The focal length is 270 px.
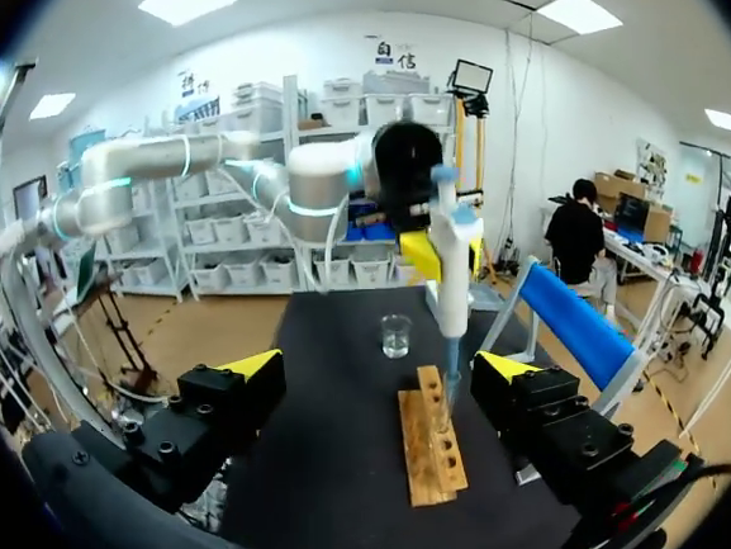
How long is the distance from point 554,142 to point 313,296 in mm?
2904

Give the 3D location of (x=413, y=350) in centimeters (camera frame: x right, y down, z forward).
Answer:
(11.4, 18.3, 61.9)

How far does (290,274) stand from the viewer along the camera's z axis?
2.158 metres

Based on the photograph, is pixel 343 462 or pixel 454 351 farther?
pixel 343 462

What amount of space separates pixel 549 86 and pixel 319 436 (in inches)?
131.60

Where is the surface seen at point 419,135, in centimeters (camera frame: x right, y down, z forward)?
(4.9, -12.9, 22.0)

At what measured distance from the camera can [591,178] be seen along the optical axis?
2.212m

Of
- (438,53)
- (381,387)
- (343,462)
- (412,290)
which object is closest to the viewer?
(343,462)

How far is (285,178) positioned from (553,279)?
1.715 feet

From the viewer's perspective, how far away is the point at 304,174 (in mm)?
361

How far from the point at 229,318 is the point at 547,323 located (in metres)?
2.202

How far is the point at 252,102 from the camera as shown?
4.984 ft

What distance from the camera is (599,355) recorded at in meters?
0.229

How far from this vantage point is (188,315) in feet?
6.675

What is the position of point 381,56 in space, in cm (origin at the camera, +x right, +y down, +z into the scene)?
(11.6, -191.8, 178.4)

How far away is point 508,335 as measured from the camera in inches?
24.64

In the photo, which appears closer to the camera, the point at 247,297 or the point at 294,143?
the point at 294,143

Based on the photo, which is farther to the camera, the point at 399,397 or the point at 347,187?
the point at 399,397

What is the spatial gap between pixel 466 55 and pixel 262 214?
2.351 meters

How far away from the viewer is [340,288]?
7.282 ft

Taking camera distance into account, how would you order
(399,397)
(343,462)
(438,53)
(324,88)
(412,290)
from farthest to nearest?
(438,53) > (324,88) > (412,290) > (399,397) > (343,462)

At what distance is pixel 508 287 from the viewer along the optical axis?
2299mm

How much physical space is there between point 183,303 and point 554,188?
4.086 metres
